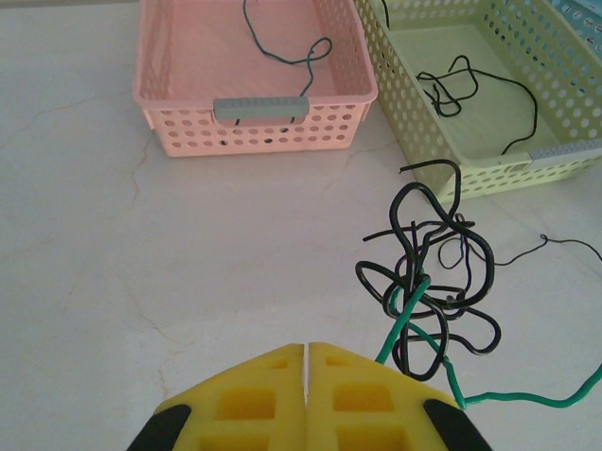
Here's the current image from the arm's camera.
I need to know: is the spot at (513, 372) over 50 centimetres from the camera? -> no
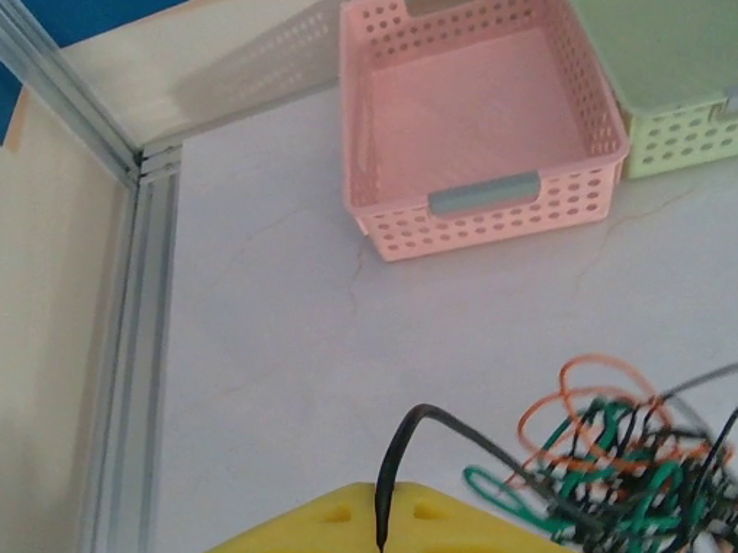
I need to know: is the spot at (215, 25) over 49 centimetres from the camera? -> yes
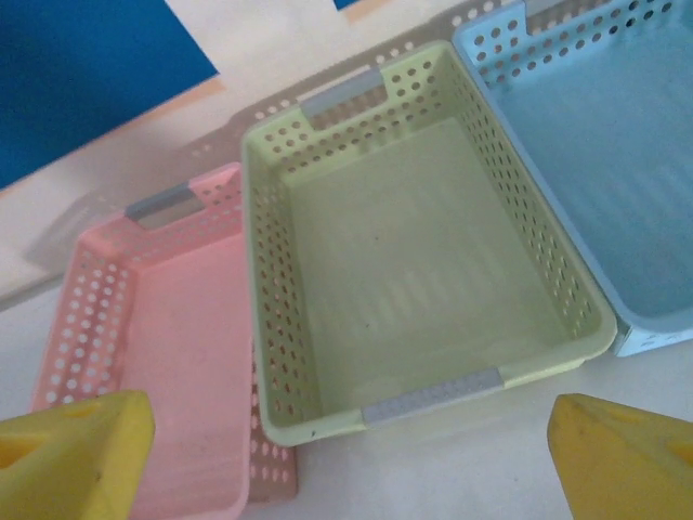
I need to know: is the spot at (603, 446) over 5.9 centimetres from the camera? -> yes
